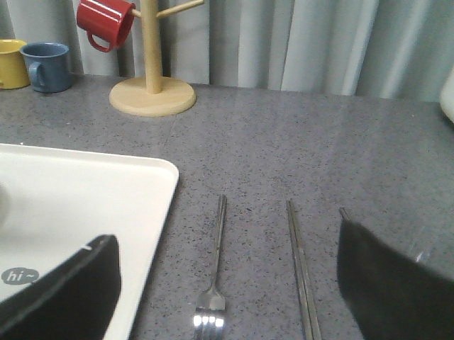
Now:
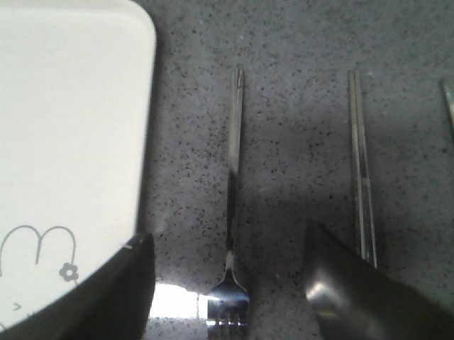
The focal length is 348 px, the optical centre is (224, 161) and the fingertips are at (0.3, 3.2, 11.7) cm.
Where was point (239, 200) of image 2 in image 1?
[220, 257]
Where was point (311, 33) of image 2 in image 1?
[264, 185]
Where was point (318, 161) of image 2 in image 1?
[271, 240]
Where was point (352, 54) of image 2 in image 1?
[288, 195]
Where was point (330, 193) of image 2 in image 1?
[279, 257]
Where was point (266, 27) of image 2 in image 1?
[239, 181]
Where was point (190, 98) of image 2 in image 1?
[194, 207]
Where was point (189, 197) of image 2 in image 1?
[187, 254]
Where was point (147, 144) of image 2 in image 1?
[165, 224]
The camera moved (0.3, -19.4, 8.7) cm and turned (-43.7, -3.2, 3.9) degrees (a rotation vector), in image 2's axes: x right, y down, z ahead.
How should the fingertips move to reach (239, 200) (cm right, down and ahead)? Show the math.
Match in image 1: (220, 257)
Lens distortion: small
With the camera's turn undone = (220, 257) rotated by (43.7, 3.2, -3.9) degrees = (238, -27)
Shift in y = -27 - 200 = -227 px
Pixels from centre = -27 - 161 = -188 px
Depth = (focal length · move down - pixels from centre · move ahead) / shift = (348 · (-19.4) - (-188) · 8.7) / (-227) = (-6751.2 - (-1635.6)) / (-227) = -5115.6 / (-227) = 22.5 cm
Right of the camera = (x - centre x) · depth / focal length = (239 - 224) · 22.5 / 348 = 1.0 cm
Down from the camera = (y - centre y) · depth / focal length = (200 - 161) · 22.5 / 348 = 2.5 cm
Offset = (right, down, depth) - fingertips = (1.0, 2.5, 22.5) - (0.3, 3.2, 11.7) = (0.7, -0.7, 10.8) cm
Between the fingers? no
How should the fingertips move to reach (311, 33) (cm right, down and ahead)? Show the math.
Match in image 1: (264, 185)
Lens distortion: small
With the camera's turn undone = (264, 185) rotated by (43.7, 3.2, -3.9) degrees = (291, -135)
Shift in y = -135 - 33 = -168 px
Pixels from centre = -135 - 161 = -296 px
Depth = (focal length · move down - pixels from centre · move ahead) / shift = (348 · (-19.4) - (-296) · 8.7) / (-168) = (-6751.2 - (-2575.2)) / (-168) = -4176 / (-168) = 24.9 cm
Right of the camera = (x - centre x) · depth / focal length = (311 - 224) · 24.9 / 348 = 6.2 cm
Down from the camera = (y - centre y) · depth / focal length = (33 - 161) · 24.9 / 348 = -9.2 cm
Offset = (right, down, depth) - fingertips = (6.2, -9.2, 24.9) - (0.3, 3.2, 11.7) = (5.9, -12.4, 13.2) cm
Between the fingers? no
